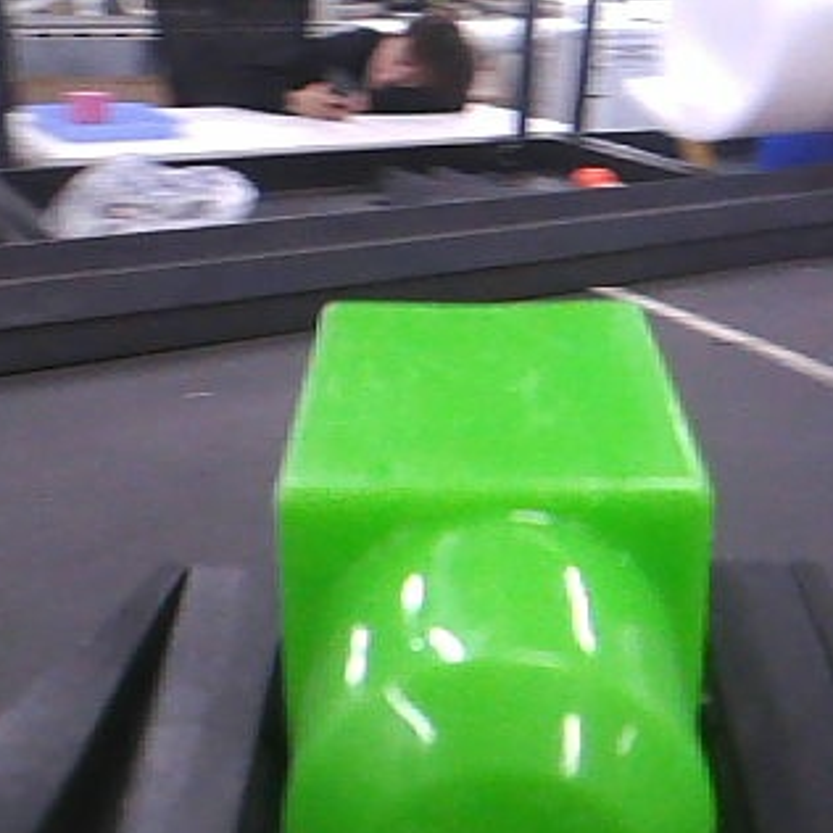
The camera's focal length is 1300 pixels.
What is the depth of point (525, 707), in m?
0.086
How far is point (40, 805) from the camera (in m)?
0.083
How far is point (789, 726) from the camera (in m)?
0.094
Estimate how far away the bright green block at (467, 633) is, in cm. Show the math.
Physical span ~ 3.2 cm
Endpoints: (286, 633), (705, 633)
Span in pixels = 705 - 286 = 419 px
Depth = focal length * physical span / span in pixels = 1300 * 3.2 / 419 = 9.9 cm
